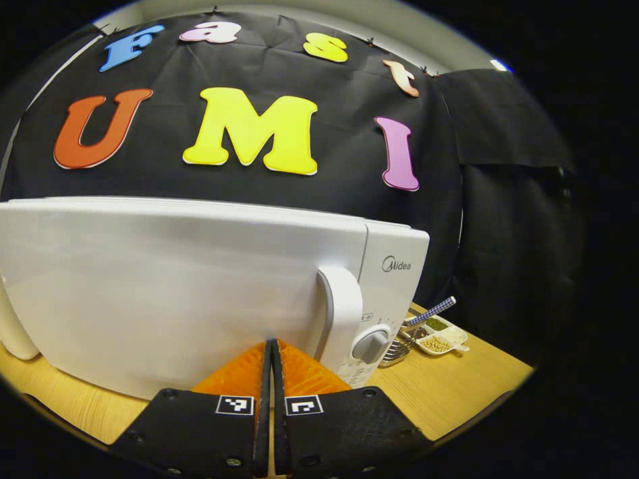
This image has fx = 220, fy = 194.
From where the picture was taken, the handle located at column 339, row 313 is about 0.11 meters away.
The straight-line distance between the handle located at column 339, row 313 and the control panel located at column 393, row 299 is 0.07 meters.
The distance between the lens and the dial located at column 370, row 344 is 0.15 meters.
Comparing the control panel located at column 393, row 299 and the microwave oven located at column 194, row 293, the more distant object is the control panel.
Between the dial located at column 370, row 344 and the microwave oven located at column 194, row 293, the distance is 0.14 meters.
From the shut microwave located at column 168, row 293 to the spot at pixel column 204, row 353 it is 0.06 meters.
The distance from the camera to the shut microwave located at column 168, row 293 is 0.09 meters.
